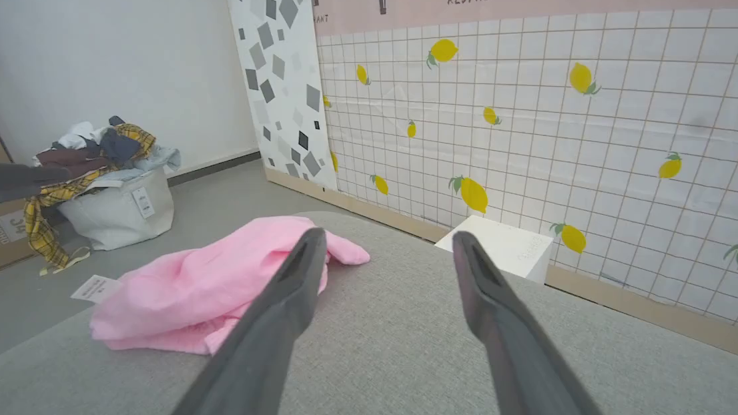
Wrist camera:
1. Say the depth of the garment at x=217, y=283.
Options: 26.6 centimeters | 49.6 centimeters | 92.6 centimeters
26.6 centimeters
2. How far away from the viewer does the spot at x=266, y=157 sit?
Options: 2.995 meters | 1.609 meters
1.609 meters
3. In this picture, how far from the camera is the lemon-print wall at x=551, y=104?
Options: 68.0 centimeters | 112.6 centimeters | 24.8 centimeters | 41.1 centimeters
68.0 centimeters
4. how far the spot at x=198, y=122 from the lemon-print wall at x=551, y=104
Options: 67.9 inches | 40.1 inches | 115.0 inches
67.9 inches
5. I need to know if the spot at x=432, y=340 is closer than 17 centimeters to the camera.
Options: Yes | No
No
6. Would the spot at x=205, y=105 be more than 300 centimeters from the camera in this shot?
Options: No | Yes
No
